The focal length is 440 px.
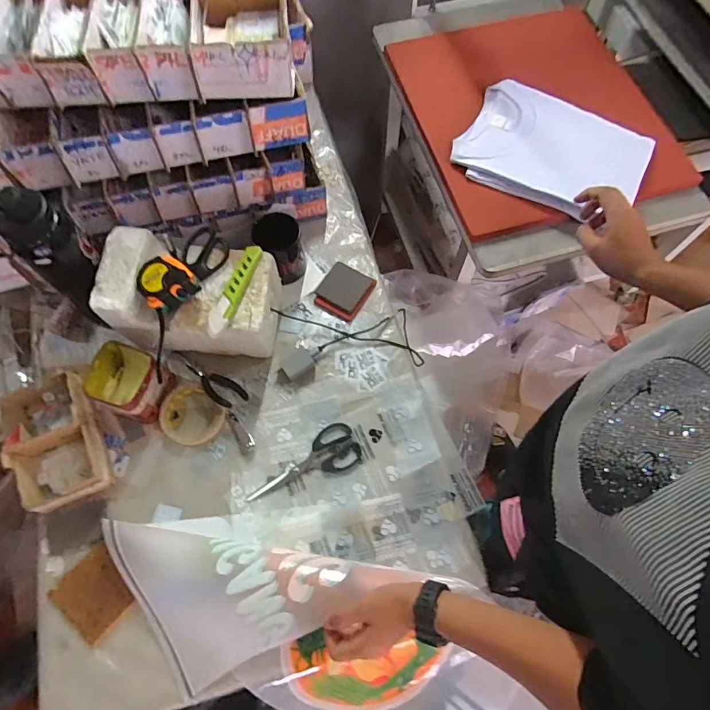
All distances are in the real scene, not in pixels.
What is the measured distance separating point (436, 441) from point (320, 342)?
0.821 ft

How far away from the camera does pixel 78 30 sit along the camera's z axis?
2.002ft

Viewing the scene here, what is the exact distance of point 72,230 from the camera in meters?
0.605

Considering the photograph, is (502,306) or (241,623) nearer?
(241,623)

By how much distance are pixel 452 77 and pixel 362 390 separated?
659 mm

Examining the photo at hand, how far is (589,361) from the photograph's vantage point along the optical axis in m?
1.487

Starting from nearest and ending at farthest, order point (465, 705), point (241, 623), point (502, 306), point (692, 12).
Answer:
point (241, 623) < point (465, 705) < point (692, 12) < point (502, 306)

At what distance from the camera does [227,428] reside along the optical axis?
2.285 feet

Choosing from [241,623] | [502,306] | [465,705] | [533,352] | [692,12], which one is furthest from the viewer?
[533,352]

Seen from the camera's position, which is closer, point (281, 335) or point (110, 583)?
point (110, 583)

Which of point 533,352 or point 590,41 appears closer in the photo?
point 590,41

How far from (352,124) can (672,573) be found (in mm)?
1447

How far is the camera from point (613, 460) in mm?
348

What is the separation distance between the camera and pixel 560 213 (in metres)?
0.700

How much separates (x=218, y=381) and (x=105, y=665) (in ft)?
1.311

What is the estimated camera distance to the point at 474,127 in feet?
2.411

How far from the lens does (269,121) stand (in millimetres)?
663

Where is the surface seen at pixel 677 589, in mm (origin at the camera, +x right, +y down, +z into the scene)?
(185, 135, 256)

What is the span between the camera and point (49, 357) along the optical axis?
72.5 centimetres

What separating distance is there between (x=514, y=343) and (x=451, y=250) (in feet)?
1.473

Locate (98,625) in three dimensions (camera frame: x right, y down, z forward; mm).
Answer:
(-337, 356, 585)

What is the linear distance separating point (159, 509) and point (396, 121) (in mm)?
1135

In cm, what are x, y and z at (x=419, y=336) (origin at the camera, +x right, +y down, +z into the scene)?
(15.6, -4.5, 107.6)
